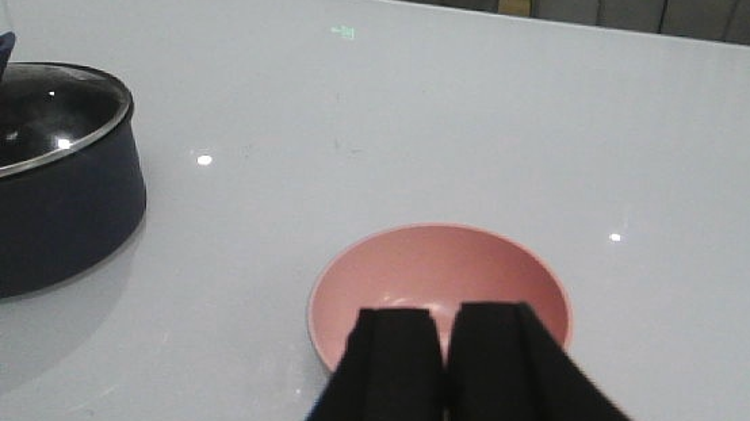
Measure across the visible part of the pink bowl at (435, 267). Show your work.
Actual span ≈ 13.6 cm
Edges: (310, 303), (555, 278)
Span in pixels = sqrt((555 - 310)^2 + (303 - 278)^2) = 246 px
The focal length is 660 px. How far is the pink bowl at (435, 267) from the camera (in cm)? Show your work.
Distance from the camera = focal length * actual span / span in pixels = 660 * 13.6 / 246 = 36.5 cm
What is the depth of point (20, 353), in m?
0.382
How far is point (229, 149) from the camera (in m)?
0.578
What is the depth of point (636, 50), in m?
0.803
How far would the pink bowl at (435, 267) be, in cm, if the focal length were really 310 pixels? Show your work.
Distance from the camera = focal length * actual span / span in pixels = 310 * 13.6 / 246 = 17.1 cm
